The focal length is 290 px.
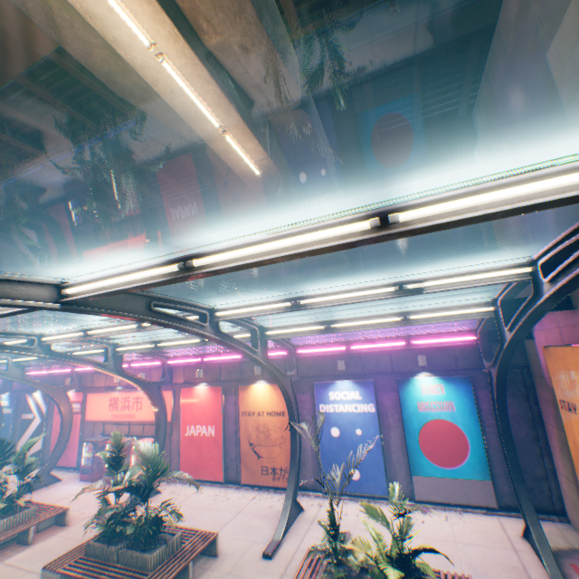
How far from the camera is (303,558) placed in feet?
24.6

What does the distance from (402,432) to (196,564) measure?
8.16 m

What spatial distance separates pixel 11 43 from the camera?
7289mm

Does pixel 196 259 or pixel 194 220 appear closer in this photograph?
pixel 196 259

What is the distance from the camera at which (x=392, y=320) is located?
28.5ft

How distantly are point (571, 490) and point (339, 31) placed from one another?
17.5m

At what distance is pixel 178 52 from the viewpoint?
21.0ft

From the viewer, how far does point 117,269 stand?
26.5 m

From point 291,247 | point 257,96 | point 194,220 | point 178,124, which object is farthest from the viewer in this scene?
point 194,220

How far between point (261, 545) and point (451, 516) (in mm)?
6576

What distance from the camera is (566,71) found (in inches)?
237

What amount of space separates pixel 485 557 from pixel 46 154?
21.8 m

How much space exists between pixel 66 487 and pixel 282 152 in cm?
1968

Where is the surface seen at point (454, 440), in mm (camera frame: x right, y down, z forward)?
(6109, 5573, 10711)

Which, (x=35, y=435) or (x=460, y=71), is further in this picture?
(x=35, y=435)

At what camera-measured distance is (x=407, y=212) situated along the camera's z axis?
2.65 m

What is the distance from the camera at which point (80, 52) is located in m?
6.81

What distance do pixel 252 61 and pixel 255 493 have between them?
1587 cm

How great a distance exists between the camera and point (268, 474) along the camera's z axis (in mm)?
13031

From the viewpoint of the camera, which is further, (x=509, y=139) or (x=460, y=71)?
(x=460, y=71)

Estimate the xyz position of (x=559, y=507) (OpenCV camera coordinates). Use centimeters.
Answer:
(880, 712, 944)

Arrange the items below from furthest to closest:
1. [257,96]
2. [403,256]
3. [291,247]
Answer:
[403,256]
[257,96]
[291,247]

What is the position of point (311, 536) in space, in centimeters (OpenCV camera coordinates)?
(72, 806, 946)
